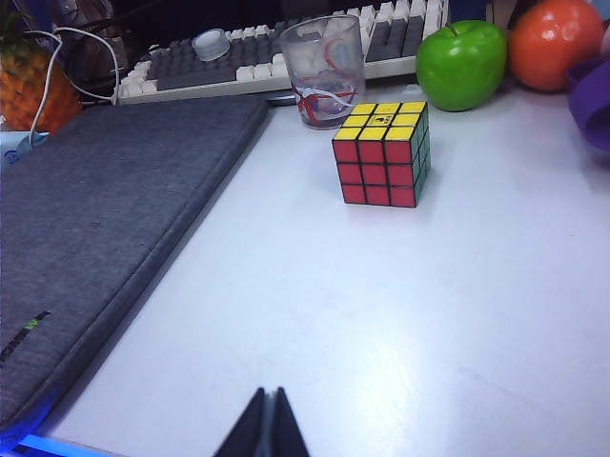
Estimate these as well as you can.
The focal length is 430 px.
Prompt: If the pineapple were picked up and set down at the green apple, which way would it have moved across the image: left or right?
Response: right

Prompt: For the cube at [382, 142] to end up at the pineapple, does it shift right or left?
Response: left

Prompt: Can you tell me if the green apple is narrow enough for a gripper that opens to 6 centimeters? Answer yes or no.
Response: no

Prompt: When the green apple is moved over to the pineapple, does it end up farther from the camera or closer to it?
Response: farther

Prompt: In camera depth, does carrying the cube at [382, 142] to the pineapple take it farther from the lens or closer to the lens?
Response: farther

Prompt: When the cube at [382, 142] is moved to the pineapple, is the motion up or down in the image?
Response: up

Prompt: Tell me if the cube at [382, 142] is up or down from the green apple in this photo.
Response: down

